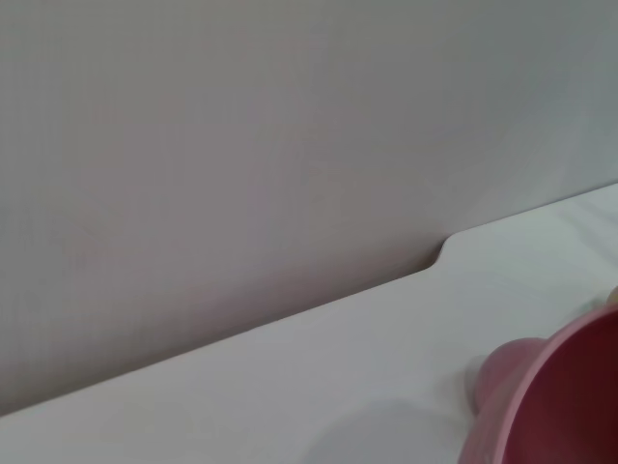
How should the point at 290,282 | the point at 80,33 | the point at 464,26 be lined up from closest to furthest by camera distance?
the point at 80,33, the point at 464,26, the point at 290,282

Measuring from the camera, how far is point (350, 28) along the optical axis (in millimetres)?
288

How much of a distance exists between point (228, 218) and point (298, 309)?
4.95 inches

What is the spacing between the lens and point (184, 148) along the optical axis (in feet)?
0.904

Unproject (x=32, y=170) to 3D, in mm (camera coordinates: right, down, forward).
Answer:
(-108, -26, 238)

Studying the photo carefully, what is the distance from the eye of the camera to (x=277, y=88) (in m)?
0.285

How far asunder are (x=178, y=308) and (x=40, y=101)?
0.516ft

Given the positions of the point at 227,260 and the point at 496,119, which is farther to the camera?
the point at 496,119

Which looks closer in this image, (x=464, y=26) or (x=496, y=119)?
(x=464, y=26)

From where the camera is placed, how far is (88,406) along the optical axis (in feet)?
0.961

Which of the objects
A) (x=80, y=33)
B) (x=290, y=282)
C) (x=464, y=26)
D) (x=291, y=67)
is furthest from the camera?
(x=290, y=282)

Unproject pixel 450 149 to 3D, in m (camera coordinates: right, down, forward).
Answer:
(0.103, -0.059, 0.411)

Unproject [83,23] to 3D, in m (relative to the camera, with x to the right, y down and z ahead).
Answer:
(-0.079, -0.076, 0.214)

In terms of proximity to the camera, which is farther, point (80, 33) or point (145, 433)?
point (145, 433)

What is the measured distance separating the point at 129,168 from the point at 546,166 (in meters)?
0.389

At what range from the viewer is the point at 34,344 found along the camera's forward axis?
0.298 meters

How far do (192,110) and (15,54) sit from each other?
3.03 inches

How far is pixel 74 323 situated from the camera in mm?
306

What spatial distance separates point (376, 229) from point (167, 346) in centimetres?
16.4

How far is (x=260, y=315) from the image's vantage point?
40.0 centimetres

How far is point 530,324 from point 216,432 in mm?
243

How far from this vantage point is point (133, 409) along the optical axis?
297 mm

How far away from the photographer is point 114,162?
0.848ft
